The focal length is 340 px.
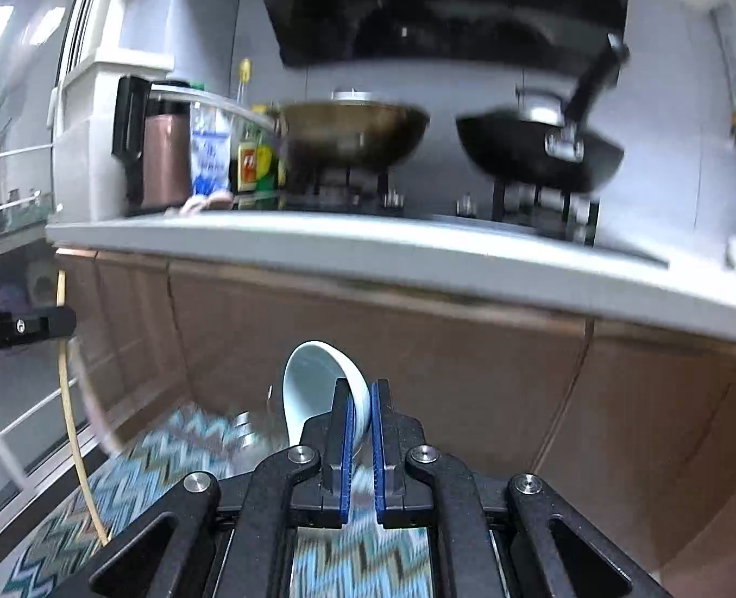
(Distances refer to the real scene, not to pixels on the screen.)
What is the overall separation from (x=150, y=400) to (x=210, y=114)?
668 millimetres

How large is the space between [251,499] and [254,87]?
3.648 feet

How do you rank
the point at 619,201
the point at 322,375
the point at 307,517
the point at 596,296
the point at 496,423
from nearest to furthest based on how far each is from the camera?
the point at 307,517
the point at 322,375
the point at 596,296
the point at 496,423
the point at 619,201

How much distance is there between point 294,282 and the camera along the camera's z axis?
371 millimetres

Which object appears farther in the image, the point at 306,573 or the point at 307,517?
the point at 306,573

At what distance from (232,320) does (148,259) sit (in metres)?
0.187

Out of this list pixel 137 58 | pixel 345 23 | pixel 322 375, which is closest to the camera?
pixel 322 375

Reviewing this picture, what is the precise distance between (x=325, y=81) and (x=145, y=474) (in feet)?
3.266

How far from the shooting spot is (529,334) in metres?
0.314

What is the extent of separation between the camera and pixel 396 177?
0.847 m

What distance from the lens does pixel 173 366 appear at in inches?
20.39

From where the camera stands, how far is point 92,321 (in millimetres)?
589

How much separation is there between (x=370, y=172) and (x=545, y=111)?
336mm

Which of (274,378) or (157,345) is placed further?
(157,345)

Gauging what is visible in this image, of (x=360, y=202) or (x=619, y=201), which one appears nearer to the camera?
(x=360, y=202)

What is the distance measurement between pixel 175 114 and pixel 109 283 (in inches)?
13.47

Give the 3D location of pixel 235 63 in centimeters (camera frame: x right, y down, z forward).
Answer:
(-43.0, -77.4, 83.6)

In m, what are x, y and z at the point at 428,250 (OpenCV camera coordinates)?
(0.056, -0.045, 0.307)

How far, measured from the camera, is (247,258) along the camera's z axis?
1.225ft

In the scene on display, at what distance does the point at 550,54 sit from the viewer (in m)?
0.544

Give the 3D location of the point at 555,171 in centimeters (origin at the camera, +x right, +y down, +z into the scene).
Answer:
(27.9, -18.9, 41.7)

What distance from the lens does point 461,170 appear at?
2.587 feet

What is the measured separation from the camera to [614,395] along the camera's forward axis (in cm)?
30.5
